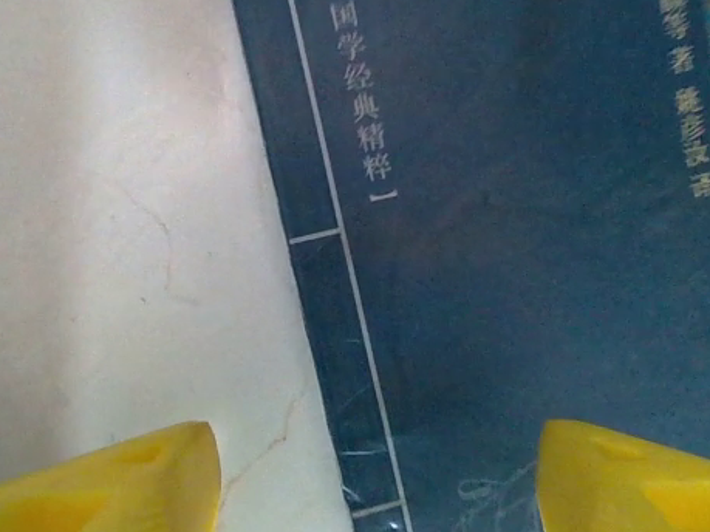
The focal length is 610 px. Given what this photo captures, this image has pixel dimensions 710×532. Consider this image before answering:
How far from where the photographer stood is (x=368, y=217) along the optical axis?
0.105m

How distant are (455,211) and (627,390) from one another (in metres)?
0.049

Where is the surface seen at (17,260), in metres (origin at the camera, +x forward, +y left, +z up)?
(0.103, 0.057, 0.001)

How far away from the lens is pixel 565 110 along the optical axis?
0.352 feet

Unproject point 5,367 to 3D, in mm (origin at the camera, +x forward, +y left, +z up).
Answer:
(105, 59, -17)

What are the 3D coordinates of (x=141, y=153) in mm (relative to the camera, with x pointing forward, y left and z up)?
(105, 37, 19)

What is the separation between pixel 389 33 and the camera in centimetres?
10.2

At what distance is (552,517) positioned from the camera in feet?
0.292

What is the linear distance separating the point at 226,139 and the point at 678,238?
3.37 inches

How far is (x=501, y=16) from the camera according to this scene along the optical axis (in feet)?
0.342

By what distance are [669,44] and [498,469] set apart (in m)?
0.085

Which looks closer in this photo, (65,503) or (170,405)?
(65,503)

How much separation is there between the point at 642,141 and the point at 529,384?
1.95 inches

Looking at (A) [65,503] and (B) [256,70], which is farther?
(B) [256,70]

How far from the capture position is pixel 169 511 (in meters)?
0.077

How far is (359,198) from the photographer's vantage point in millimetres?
105

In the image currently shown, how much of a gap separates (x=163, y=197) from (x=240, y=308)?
24 mm

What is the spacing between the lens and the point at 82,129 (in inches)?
4.05

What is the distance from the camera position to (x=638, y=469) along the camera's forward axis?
7.4 cm

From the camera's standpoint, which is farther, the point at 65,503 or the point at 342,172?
the point at 342,172

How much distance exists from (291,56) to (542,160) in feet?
0.157
